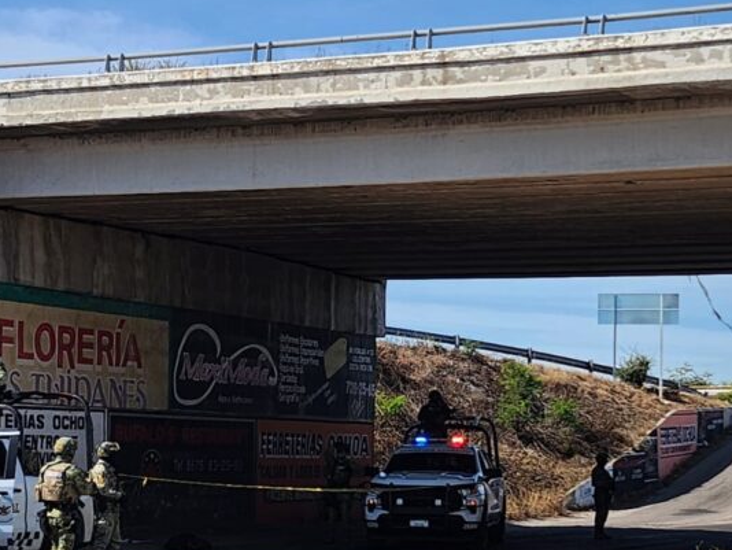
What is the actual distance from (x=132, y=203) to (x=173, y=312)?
17.5ft

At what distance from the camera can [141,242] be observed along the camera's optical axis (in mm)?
31757

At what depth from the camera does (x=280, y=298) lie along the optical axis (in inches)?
1450

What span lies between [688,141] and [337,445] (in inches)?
682

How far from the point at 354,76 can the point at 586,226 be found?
26.0ft

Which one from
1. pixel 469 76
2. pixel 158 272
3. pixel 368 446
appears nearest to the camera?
pixel 469 76

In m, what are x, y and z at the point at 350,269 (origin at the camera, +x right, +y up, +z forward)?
(-0.38, 0.13, 39.02)

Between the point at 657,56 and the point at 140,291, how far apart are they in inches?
526

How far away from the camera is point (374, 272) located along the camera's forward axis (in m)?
39.6

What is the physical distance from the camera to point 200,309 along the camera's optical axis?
33.4 metres

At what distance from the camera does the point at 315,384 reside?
38.2 meters

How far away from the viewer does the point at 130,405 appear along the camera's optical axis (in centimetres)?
3112

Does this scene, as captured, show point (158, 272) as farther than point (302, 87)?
Yes

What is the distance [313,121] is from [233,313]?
419 inches

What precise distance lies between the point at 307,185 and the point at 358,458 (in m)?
16.9

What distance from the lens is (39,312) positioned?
93.4ft

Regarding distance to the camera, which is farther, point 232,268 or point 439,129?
point 232,268

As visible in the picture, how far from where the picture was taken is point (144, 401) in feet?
104

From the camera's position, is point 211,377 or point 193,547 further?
point 211,377

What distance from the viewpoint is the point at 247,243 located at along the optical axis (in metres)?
33.8

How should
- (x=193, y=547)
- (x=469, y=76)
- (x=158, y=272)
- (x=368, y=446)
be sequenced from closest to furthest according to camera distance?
(x=469, y=76)
(x=193, y=547)
(x=158, y=272)
(x=368, y=446)

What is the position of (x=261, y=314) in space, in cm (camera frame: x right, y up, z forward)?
(-233, -88, 3577)

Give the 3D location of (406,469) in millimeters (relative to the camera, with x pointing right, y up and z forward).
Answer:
(704, -3388, 27959)
